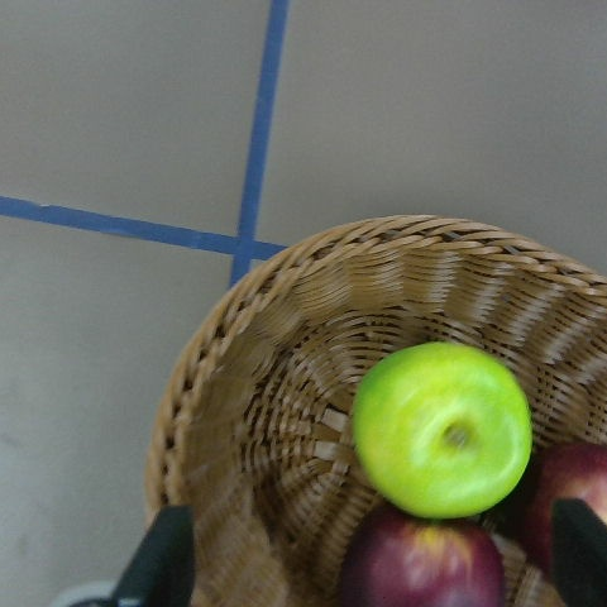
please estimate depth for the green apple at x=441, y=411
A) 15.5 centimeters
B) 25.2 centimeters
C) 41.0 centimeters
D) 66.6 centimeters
B)
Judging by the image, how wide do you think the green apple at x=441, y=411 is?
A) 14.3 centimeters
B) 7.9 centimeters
B)
